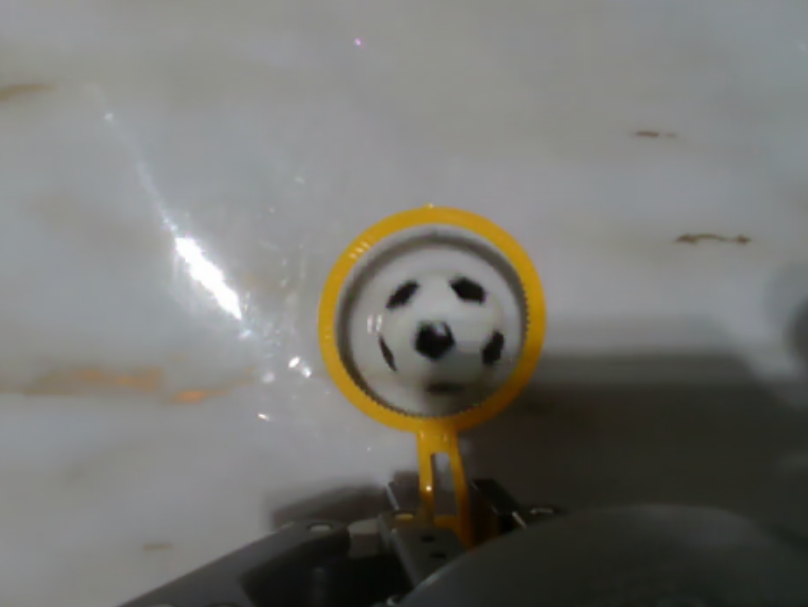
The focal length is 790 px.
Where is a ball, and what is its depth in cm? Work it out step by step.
Position in the image: (439, 334)
Edge pixels: (378, 334), (502, 334)
Span in pixels = 502 - 378 = 124 px
Real span: about 3.7 cm
Depth = focal length * real span / span in pixels = 790 * 3.7 / 124 = 23.6 cm
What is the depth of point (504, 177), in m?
0.24
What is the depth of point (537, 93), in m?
0.24
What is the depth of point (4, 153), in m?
0.24
